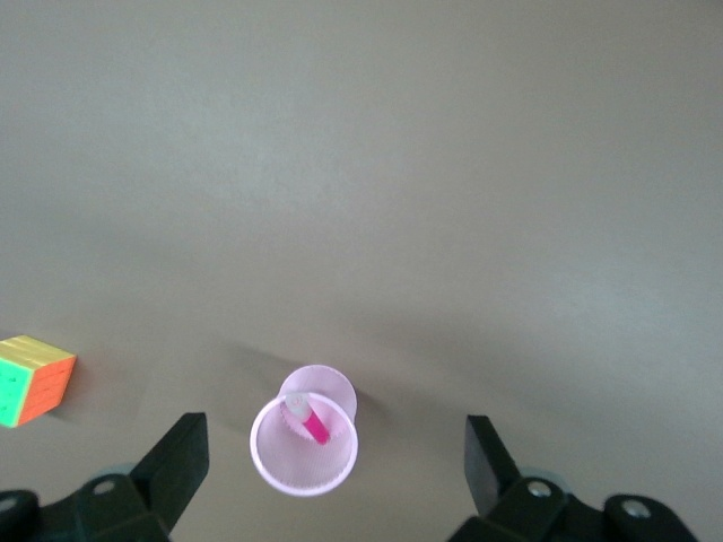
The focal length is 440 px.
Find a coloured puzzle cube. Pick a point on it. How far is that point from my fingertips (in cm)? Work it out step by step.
Where the fingertips would meet: pixel (337, 441), depth ≈ 16.4 cm
Coloured puzzle cube: pixel (35, 379), depth ≈ 41.1 cm
Forward = object depth - fingertip depth = 41.1 - 16.4 = 24.7 cm
Right of the fingertips ≈ -30.2 cm
Down from the fingertips ≈ 3.7 cm
Straight-line distance = √(forward² + right² + down²) = √(24.7² + (-30.2)² + 3.7²) = 39.2 cm
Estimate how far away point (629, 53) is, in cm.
43.1
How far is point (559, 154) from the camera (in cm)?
44.0
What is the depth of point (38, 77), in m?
0.443
